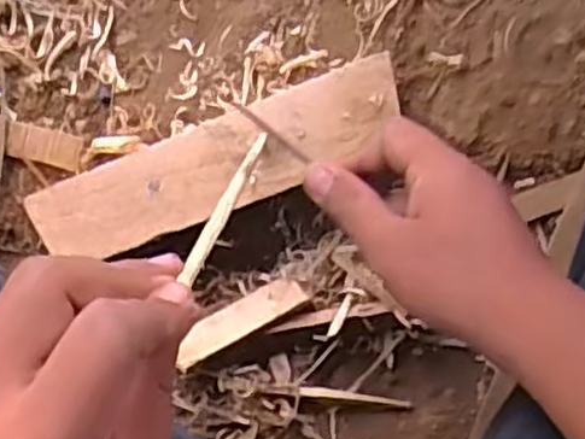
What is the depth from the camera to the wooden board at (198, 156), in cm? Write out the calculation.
Opposite edges: (41, 239), (398, 93)
True size parallel to the image plane ~ 22.6 cm
Size in pixels = sqrt((398 - 41)**2 + (239 - 93)**2) = 386 px
Focal length ~ 860 px
Depth = focal length * true size / size in pixels = 860 * 22.6 / 386 = 50.4 cm
